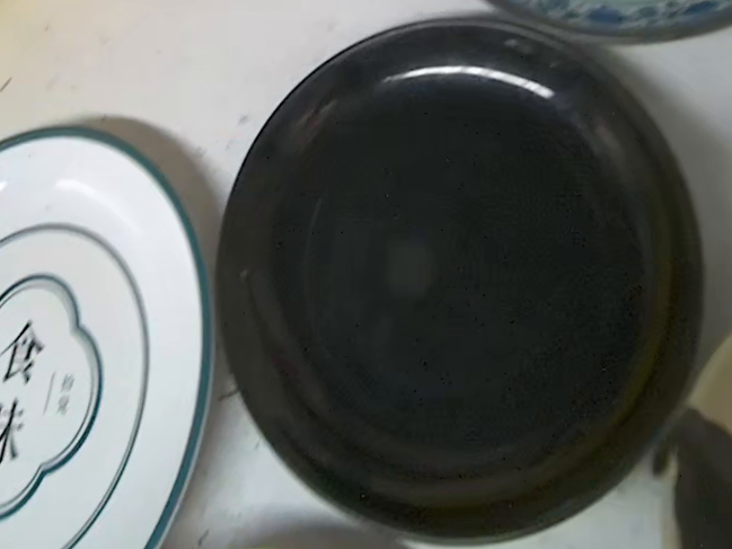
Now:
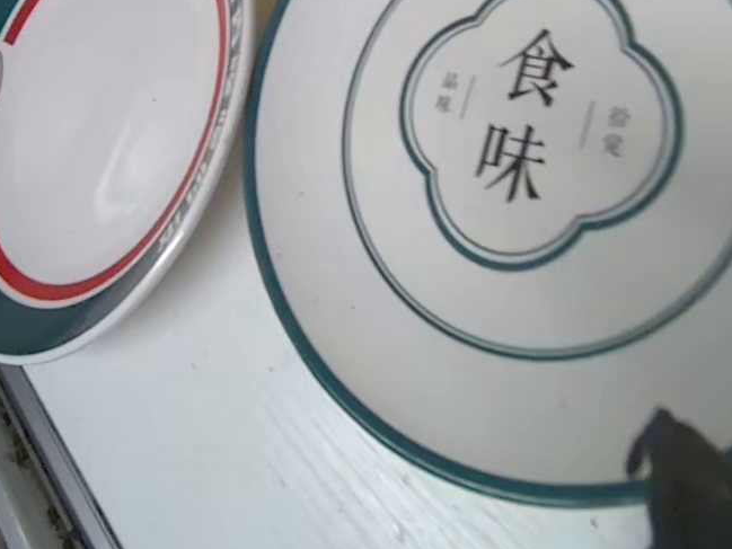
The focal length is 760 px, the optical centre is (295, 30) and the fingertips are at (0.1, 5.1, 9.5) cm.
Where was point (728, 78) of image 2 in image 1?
[127, 342]
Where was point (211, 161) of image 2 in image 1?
out of view
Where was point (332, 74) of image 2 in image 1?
out of view
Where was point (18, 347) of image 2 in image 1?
out of view
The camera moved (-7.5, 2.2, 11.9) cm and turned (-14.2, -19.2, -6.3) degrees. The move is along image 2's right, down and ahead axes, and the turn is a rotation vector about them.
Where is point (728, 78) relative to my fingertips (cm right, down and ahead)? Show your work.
In image 1: (127, 342)
Lens distortion: small
With the camera's turn undone = (127, 342) rotated by (14.2, 19.2, 6.3) degrees = (367, 128)
Parallax in x = 367 − 728 = -361 px
Pixels from centre = 367 − 295 = 72 px
Depth = (focal length × move right − pixels from centre × move ahead) ÷ parallax = (760 × (-7.5) − 72 × 11.9) ÷ (-361) = (-5700 − 856.8) ÷ (-361) = -6556.8 ÷ (-361) = 18.2 cm
Right of the camera = (x − centre x) × depth ÷ focal length = (728 − 295) × 18.2 ÷ 760 = 10.4 cm
Down from the camera = (y − centre y) × depth ÷ focal length = (78 − 30) × 18.2 ÷ 760 = 1.1 cm
Offset = (right, down, depth) − fingertips = (10.4, 1.1, 18.2) − (0.1, 5.1, 9.5) = (10.3, -4.0, 8.7) cm
Between the fingers? no
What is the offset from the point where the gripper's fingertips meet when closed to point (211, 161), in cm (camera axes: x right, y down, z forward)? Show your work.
In image 1: out of view, so can't triangulate
Depth ≈ 25.1 cm
Right of the camera ≈ -2.8 cm
Down from the camera ≈ 4.0 cm
Offset = (right, down, depth) − fingertips = (-2.8, 4.0, 25.1) − (0.1, 5.1, 9.5) = (-2.9, -1.1, 15.6) cm
Between the fingers? no
